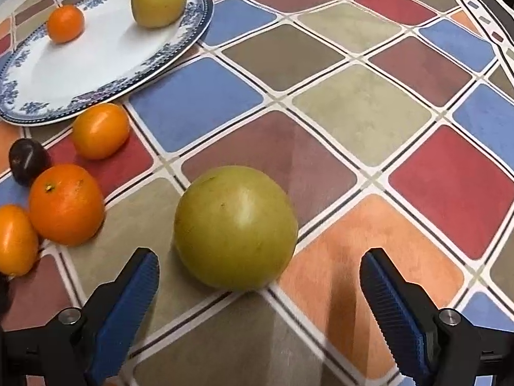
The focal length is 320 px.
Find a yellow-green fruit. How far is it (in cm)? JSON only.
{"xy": [235, 224], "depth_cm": 10.4}
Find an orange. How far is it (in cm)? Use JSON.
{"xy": [67, 212], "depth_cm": 12.3}
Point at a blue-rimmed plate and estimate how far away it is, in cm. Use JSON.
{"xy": [47, 82], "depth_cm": 22.0}
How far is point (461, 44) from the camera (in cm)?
23.4
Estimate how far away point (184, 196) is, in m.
0.117
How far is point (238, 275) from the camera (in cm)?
10.6
